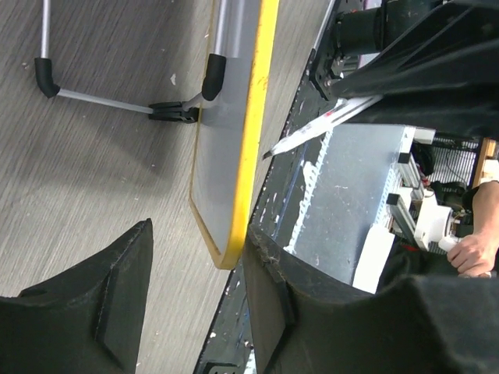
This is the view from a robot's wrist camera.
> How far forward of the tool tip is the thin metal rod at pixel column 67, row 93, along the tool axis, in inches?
5.0 inches
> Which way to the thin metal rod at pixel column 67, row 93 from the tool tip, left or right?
left
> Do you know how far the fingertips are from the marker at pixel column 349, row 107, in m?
0.126 meters
